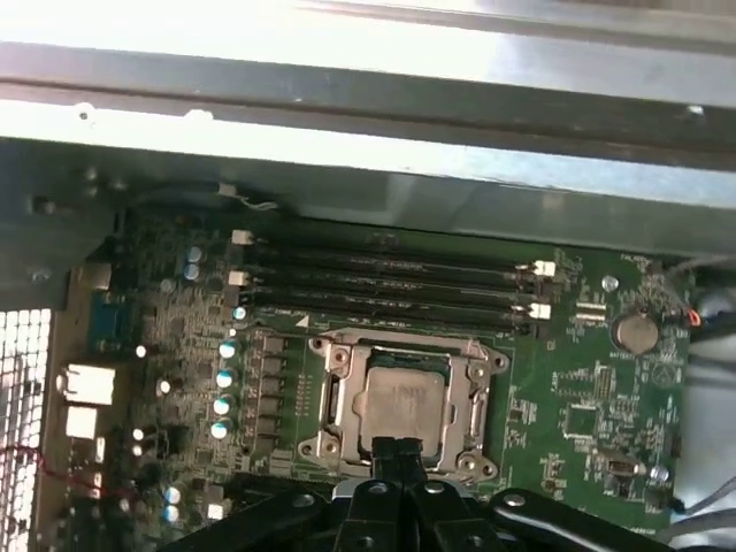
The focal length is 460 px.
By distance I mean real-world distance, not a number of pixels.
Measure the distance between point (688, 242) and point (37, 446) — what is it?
11.77 inches

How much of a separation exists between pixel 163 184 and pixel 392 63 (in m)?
0.149

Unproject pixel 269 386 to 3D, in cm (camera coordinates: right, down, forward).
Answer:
(-4.8, 5.3, 23.0)

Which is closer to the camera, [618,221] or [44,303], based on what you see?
[618,221]

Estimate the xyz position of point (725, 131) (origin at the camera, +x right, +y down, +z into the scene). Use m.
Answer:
(0.068, -0.028, 0.085)

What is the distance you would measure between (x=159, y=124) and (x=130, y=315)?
0.178m

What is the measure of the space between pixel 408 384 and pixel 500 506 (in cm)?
12.1

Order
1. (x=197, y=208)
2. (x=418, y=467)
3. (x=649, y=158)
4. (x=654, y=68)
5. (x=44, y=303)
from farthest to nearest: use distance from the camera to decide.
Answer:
1. (x=654, y=68)
2. (x=197, y=208)
3. (x=44, y=303)
4. (x=418, y=467)
5. (x=649, y=158)

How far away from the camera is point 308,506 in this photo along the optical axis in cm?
10.5

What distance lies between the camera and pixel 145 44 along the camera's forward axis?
265mm

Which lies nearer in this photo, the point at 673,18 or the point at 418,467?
the point at 418,467

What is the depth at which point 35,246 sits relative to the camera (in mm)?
161

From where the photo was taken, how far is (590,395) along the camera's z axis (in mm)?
233

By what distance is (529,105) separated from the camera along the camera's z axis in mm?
85

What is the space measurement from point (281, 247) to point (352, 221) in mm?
39

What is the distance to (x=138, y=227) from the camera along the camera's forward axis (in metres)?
0.239

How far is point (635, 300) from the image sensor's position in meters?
0.233

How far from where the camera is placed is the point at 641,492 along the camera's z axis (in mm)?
232

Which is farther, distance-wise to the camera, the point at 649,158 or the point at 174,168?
the point at 174,168

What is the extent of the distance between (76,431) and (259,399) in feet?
0.277

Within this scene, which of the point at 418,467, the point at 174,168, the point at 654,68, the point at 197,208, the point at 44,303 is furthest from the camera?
the point at 654,68

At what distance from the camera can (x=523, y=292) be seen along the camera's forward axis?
22.7 centimetres

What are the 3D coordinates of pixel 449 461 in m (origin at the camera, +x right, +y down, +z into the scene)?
(0.042, 0.090, 0.227)
